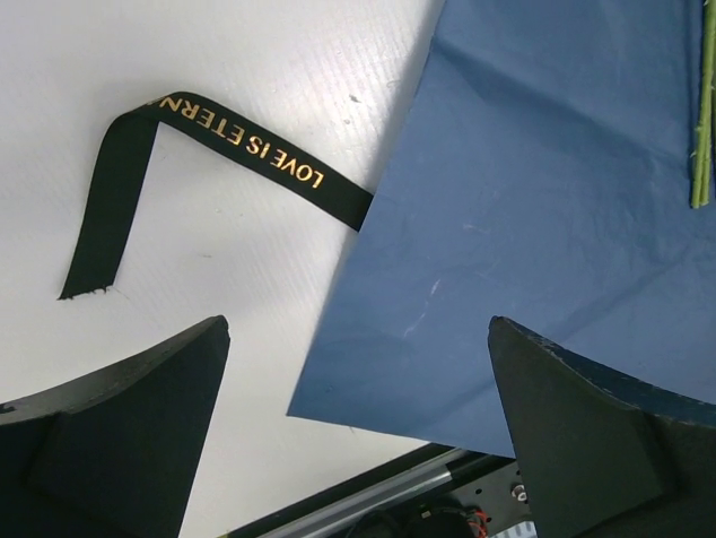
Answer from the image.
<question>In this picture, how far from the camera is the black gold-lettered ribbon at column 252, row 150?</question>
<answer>Around 24.9 cm.</answer>
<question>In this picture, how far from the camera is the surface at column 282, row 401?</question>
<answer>Around 32.3 cm.</answer>
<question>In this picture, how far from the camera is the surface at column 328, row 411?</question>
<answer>Around 33.2 cm.</answer>
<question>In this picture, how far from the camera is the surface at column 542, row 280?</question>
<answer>Around 31.6 cm.</answer>
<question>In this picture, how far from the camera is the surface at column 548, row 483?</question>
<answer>Around 10.0 cm.</answer>
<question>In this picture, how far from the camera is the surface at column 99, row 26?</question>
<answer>Around 22.1 cm.</answer>
